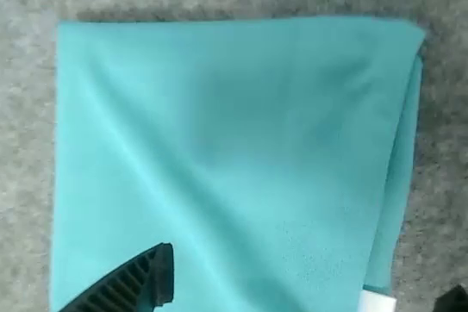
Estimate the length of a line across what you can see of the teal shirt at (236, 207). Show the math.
Physical size ≈ 16.4 cm
Endpoints: (54, 202), (403, 213)
Apparent size = √((403 - 54)² + (213 - 202)²) = 349 px
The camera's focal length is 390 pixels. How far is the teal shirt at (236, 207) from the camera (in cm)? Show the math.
Depth = focal length × physical size / apparent size = 390 × 16.4 / 349 = 18.3 cm
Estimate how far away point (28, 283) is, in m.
0.213
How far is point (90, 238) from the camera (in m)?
0.200
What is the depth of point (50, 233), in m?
0.205
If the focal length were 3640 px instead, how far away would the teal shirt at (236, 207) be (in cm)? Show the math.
Depth = focal length × physical size / apparent size = 3640 × 16.4 / 349 = 171.0 cm
